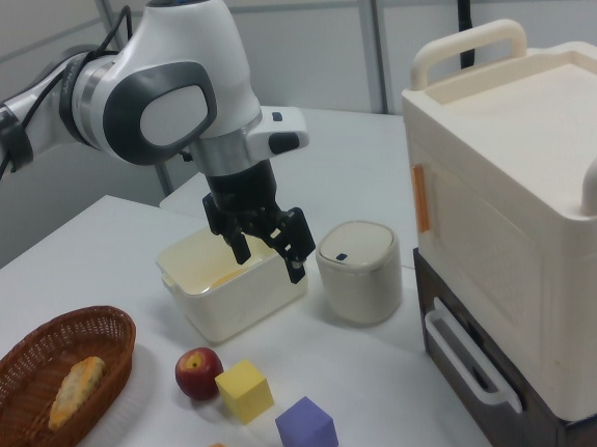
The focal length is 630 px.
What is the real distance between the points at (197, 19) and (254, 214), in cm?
23.4
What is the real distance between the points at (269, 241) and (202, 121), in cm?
18.7
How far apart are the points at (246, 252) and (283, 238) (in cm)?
10.0
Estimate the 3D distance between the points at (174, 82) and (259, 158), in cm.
13.5
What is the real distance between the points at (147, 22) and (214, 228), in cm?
29.4
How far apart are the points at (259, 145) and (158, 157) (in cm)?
11.6
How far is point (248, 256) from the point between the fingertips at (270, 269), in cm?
4.3
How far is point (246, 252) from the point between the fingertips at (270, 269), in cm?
4.4
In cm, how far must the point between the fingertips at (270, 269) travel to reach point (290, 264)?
5.9
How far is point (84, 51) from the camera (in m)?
0.639
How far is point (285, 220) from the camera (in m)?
0.691
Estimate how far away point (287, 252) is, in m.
0.728
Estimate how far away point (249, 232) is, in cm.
75.4
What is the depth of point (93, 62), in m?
0.601
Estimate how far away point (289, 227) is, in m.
0.693
